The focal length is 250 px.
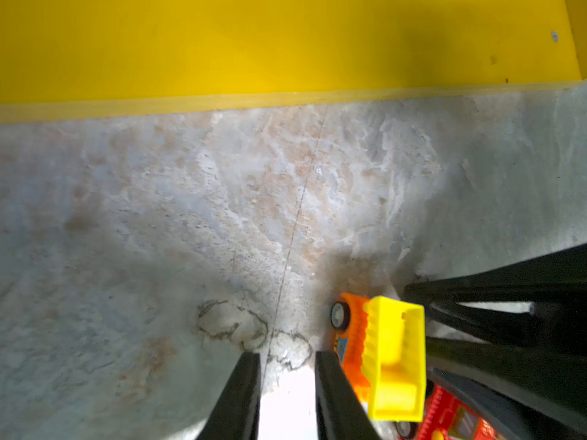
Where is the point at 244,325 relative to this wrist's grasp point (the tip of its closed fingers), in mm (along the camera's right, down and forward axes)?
(-20, -6, 18)

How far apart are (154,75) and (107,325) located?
0.095 m

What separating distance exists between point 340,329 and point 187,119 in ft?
0.387

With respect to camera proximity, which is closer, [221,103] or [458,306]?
[221,103]

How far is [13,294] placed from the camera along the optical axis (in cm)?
8.5

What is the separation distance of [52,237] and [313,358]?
0.397 feet

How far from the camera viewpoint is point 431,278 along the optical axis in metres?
0.155

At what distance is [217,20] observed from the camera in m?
0.111

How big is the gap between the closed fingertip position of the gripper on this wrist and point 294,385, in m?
0.034

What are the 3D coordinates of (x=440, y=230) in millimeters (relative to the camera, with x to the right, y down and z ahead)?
(95, 7, 162)

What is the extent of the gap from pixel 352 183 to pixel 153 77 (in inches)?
4.11

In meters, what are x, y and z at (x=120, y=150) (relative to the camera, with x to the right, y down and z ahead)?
(-0.071, -0.027, 0.100)

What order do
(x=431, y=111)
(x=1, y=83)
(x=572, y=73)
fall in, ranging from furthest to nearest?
(x=572, y=73), (x=431, y=111), (x=1, y=83)

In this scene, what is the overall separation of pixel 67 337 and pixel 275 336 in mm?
82

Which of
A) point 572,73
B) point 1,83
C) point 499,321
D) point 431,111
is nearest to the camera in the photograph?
point 1,83

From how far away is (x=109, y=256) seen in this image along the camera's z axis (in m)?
0.096

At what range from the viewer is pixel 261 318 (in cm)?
11.6

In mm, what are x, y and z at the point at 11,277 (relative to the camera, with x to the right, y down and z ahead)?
(-101, 19, 85)

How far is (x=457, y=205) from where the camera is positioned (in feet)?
0.556

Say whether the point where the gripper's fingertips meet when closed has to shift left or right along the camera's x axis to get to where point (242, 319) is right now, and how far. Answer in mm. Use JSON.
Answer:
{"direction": "left", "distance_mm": 21}

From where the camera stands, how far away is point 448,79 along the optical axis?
16.0cm

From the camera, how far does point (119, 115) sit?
0.100 m

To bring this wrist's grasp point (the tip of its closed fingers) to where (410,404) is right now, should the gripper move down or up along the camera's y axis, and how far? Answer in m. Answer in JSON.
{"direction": "down", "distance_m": 0.022}

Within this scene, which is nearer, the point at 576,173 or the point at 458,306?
the point at 458,306

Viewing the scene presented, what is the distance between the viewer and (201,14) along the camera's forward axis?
10.9 centimetres

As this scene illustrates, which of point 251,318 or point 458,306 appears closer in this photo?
point 251,318
